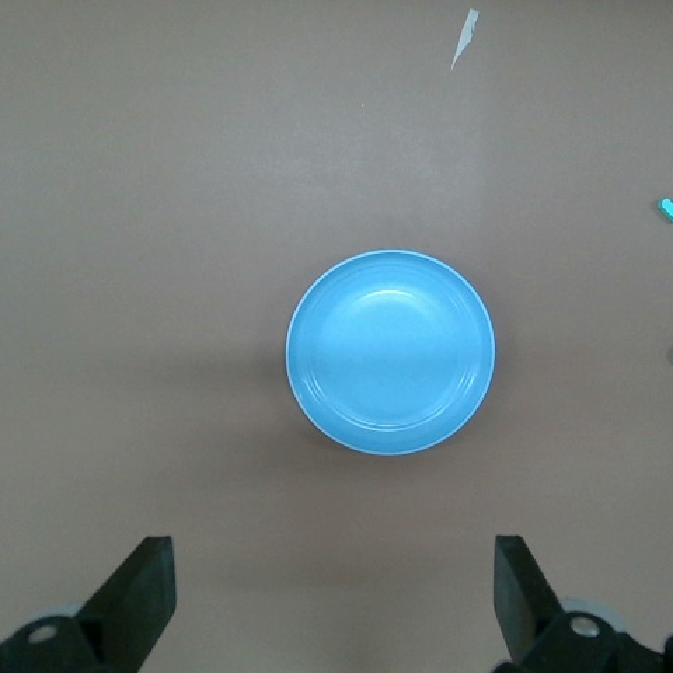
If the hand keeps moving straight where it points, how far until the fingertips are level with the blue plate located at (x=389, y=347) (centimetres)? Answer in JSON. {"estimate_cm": 37.1}
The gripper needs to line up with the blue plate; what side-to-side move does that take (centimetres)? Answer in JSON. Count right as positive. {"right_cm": 2.8}
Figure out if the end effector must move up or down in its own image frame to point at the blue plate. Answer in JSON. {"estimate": "up"}
